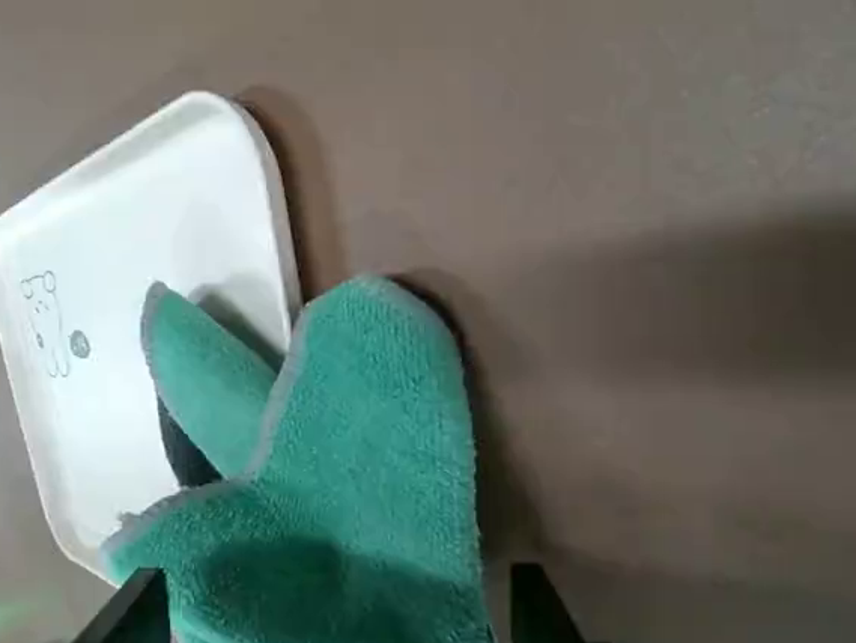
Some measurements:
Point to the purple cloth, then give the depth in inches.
I don't see any purple cloth in this image.
